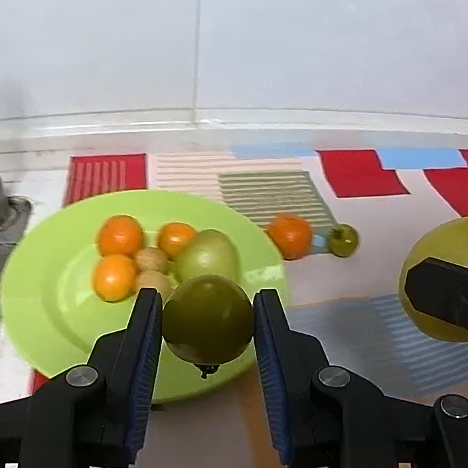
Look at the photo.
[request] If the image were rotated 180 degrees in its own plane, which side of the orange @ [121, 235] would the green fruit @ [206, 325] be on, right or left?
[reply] left
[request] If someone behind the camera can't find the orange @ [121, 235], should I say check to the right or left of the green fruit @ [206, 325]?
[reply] left
